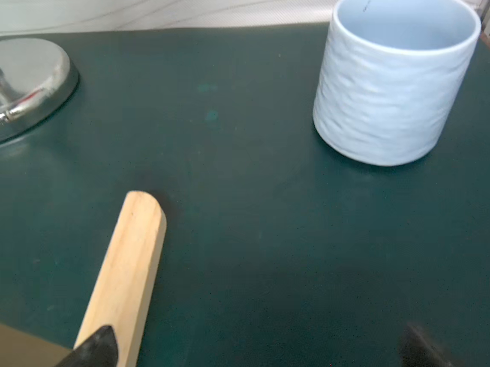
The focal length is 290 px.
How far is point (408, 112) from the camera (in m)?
0.198
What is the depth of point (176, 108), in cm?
30.1
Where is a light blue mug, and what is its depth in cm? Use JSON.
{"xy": [404, 32], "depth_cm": 23.3}
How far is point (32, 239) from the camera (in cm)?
21.2
